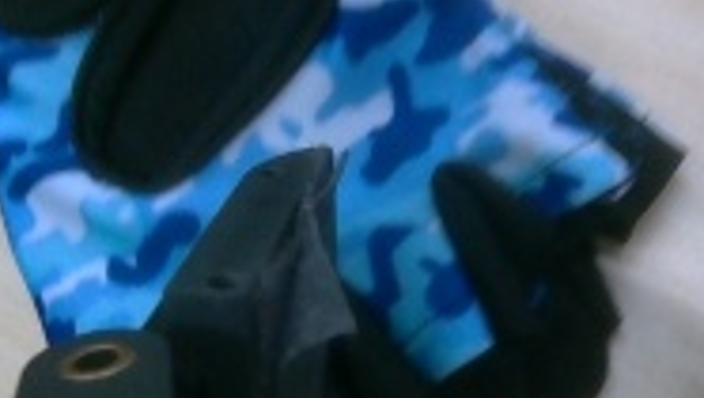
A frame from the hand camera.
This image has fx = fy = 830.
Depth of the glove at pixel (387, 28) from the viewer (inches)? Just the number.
5.2
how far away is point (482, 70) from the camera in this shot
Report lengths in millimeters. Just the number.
129
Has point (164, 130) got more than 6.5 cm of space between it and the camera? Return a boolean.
True
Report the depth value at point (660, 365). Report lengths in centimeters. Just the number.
12.1
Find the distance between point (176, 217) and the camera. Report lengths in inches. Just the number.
4.9
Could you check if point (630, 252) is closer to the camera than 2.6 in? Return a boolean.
False
